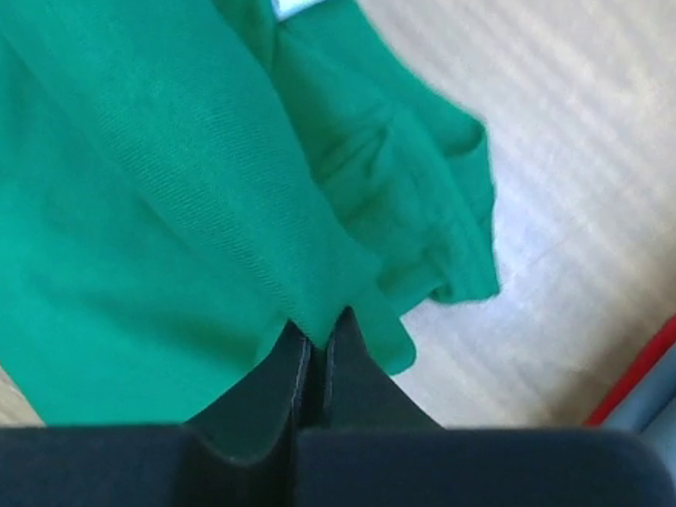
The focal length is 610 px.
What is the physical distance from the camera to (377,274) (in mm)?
224

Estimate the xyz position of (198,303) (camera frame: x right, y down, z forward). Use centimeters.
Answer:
(-5.0, 1.8, 22.1)

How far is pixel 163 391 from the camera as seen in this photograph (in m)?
0.223

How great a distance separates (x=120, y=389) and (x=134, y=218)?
0.063 meters

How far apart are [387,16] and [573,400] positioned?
171mm

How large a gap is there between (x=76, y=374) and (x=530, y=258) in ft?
0.585

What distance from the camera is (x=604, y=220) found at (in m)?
0.234

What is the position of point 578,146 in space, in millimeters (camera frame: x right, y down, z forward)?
(92, -41, 228)

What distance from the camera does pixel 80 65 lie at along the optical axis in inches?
4.94

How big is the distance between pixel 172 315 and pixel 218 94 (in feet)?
0.353

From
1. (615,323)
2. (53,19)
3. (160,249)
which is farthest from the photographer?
(615,323)

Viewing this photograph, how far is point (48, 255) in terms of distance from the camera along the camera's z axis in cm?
21.4

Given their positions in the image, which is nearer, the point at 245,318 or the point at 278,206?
the point at 278,206

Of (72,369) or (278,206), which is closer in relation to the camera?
(278,206)

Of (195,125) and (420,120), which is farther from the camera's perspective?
(420,120)

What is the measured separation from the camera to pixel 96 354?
0.719ft

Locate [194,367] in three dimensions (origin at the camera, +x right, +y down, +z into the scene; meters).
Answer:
(-0.052, 0.041, 0.219)

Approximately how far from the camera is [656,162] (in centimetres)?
22.9

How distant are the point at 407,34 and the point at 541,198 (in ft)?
0.266

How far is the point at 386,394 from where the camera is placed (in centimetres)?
9.2

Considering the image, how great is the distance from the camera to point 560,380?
24.8 cm

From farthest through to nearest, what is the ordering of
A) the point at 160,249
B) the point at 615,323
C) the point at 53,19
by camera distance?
1. the point at 615,323
2. the point at 160,249
3. the point at 53,19

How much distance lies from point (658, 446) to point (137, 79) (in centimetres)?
19.9
